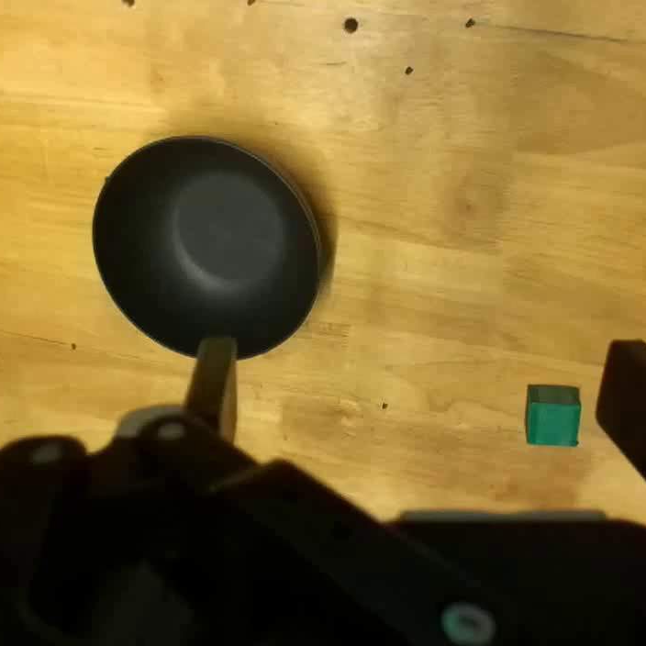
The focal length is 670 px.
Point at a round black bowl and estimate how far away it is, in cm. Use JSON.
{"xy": [211, 243], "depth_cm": 55.2}
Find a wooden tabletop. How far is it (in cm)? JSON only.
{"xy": [426, 229], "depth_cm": 50.9}
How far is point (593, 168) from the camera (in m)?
0.464
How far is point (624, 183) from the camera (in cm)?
46.3
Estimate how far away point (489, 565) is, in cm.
8.4
